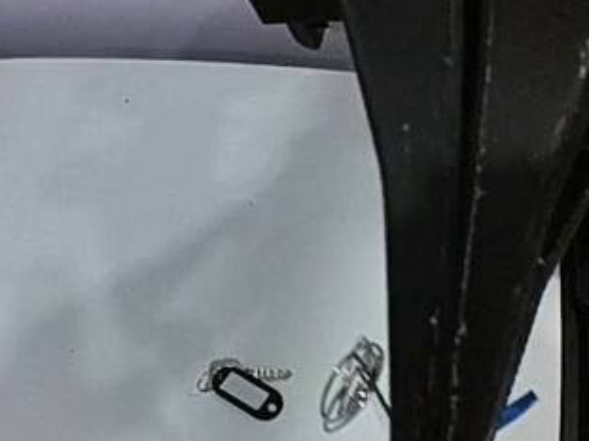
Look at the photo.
[request] the spot at (466, 311) vs the spot at (129, 246), which is further away
[reply] The spot at (129, 246)
[request] Looking at this photo, is the spot at (349, 127) farther from the camera than the spot at (163, 52)? Return a boolean.
[reply] False
[request] Under 300 millimeters from the camera, the spot at (226, 294)? Return a boolean.
[reply] False
[request] I'd like the distance from the camera to the spot at (345, 415). Answer in millimeters.
[reply] 382 millimeters
[request] What is the Euclidean distance between the spot at (226, 294) and the spot at (345, 415) in millimeters?
[reply] 124 millimeters
[request] how far is it the spot at (129, 246) to the spot at (466, 311)
Answer in millimeters.
[reply] 442 millimeters
[request] Estimate depth: the spot at (53, 352). Answer in millimeters.
[reply] 424 millimeters
